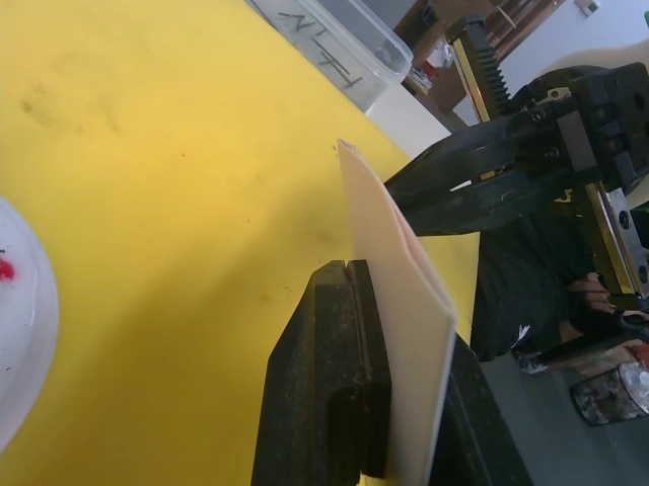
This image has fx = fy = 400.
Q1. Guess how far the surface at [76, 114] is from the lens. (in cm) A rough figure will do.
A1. 19 cm or so.

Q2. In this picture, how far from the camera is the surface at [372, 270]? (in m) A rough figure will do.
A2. Around 0.07 m.

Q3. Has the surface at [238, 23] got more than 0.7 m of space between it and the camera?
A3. No

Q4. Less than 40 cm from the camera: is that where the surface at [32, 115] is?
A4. Yes

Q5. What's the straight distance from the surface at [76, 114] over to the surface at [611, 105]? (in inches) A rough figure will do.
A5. Looks like 9 in.

